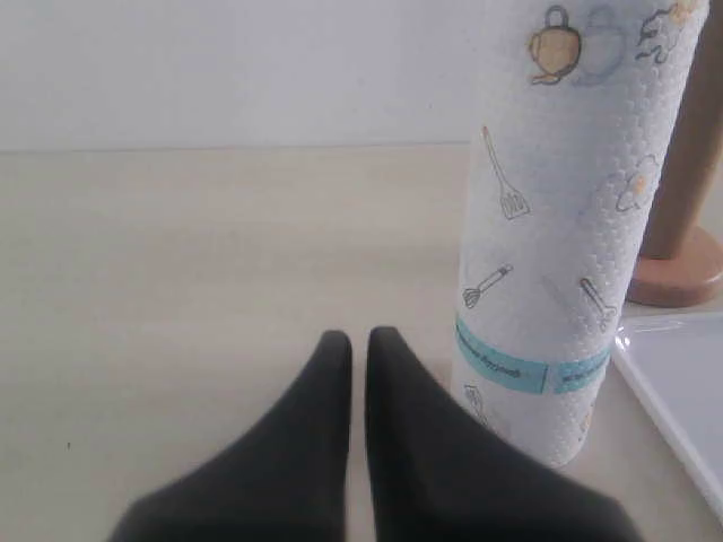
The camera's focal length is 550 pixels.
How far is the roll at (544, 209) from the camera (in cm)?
22.6
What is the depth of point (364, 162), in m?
0.638
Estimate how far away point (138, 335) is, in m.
0.391
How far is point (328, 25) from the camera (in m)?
0.590
